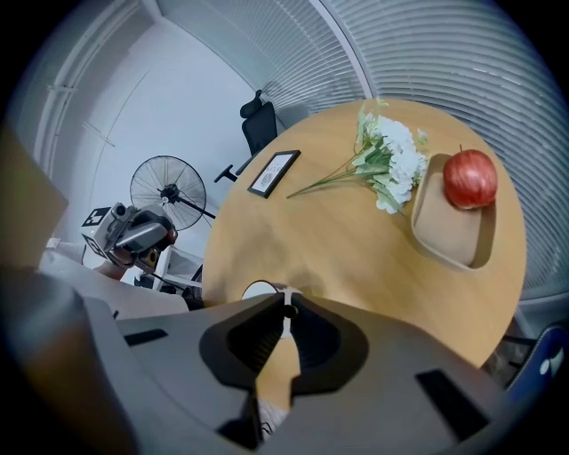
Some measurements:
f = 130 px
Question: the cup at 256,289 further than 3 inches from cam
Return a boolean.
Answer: true

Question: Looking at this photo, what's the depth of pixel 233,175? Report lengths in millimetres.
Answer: I'd estimate 1255 millimetres.

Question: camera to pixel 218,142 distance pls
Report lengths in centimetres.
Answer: Around 121.4 centimetres.

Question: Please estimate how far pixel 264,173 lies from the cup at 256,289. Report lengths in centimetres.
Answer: Around 44.4 centimetres, point to point.

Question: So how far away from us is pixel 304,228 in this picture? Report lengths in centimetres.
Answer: Maybe 27.7 centimetres.

